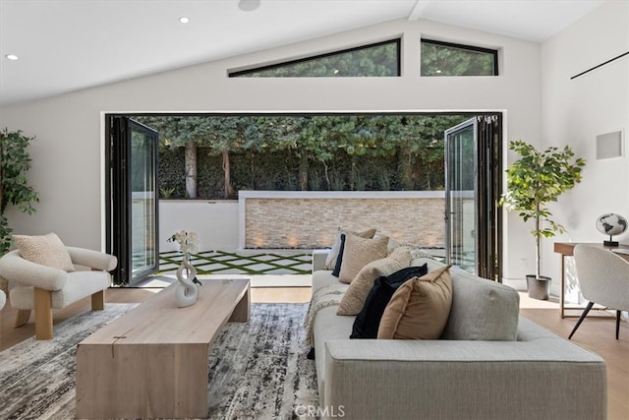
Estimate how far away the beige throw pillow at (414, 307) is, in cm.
149.9
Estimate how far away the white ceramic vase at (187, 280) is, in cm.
266.8
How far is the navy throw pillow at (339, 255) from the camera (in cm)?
344.4
